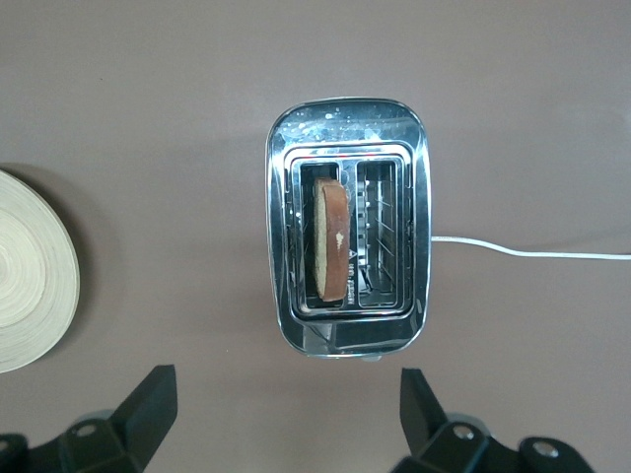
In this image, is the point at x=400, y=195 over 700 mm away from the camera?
No.

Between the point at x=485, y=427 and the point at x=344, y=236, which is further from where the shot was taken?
point at x=485, y=427

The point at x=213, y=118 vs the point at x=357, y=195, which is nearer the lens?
point at x=357, y=195

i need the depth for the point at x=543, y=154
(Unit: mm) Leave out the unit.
524

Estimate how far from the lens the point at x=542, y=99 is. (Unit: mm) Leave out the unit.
513

